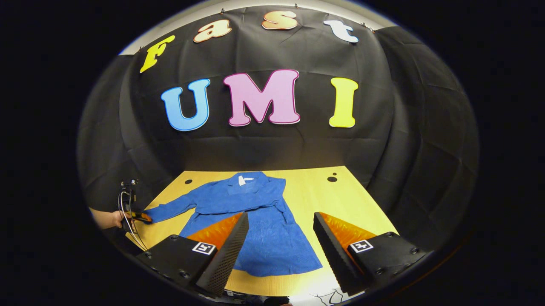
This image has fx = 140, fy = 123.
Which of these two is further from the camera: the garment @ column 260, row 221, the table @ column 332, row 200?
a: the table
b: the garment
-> a
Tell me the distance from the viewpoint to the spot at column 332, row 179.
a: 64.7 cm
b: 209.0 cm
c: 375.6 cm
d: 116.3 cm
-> a
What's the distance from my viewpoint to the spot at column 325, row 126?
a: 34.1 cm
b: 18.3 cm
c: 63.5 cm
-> c
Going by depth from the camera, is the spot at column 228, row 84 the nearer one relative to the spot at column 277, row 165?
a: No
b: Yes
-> b
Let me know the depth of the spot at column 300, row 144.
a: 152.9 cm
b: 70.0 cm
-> b
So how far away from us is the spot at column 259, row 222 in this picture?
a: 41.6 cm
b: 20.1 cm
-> a
